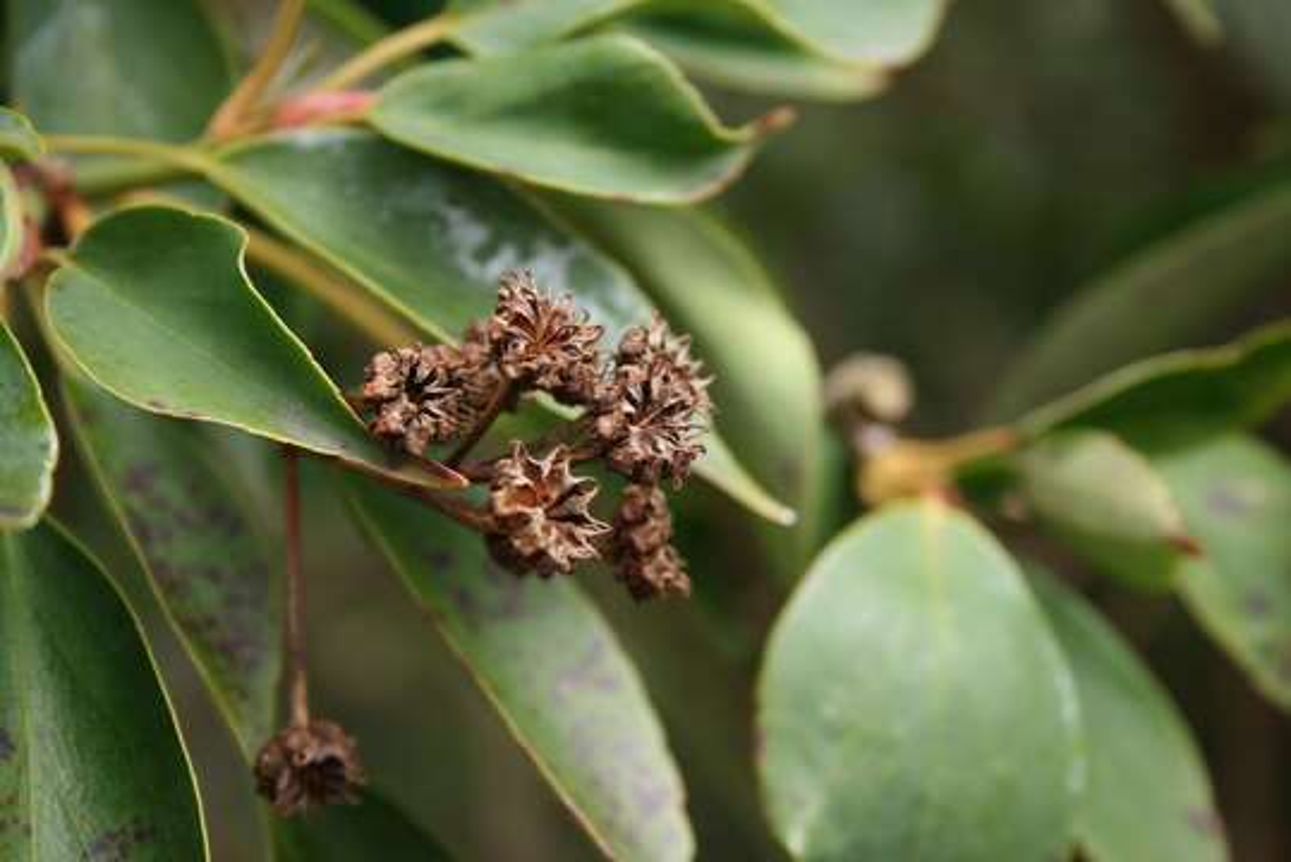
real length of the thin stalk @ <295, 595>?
30mm or so.
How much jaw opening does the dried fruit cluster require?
29mm, roughly.
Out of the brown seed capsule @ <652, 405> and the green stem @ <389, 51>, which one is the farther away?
the green stem
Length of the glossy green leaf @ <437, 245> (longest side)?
That's around 75mm.
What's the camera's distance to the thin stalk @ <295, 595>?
Roughly 283mm.
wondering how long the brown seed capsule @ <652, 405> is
Looks like 17mm.
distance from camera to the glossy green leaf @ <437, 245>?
About 301mm from the camera.
